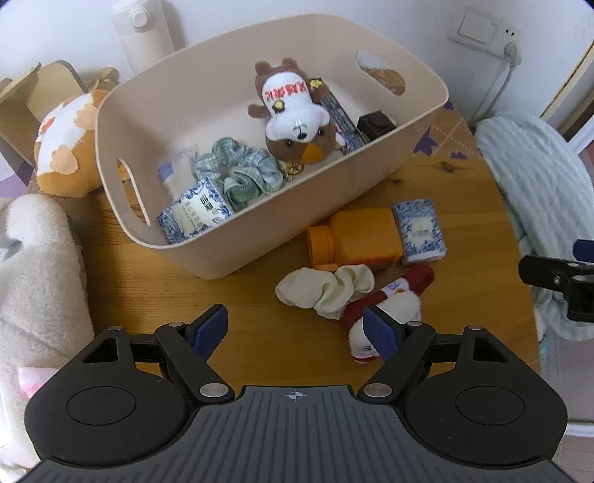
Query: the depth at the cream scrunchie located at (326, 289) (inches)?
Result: 8.0 in.
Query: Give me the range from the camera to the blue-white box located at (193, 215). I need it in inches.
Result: 7.3 in.
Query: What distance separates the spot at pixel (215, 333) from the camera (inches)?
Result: 4.2 in.
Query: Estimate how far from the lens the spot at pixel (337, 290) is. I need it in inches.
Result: 8.0 in.
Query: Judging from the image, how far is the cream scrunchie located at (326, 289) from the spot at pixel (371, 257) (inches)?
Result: 2.1 in.
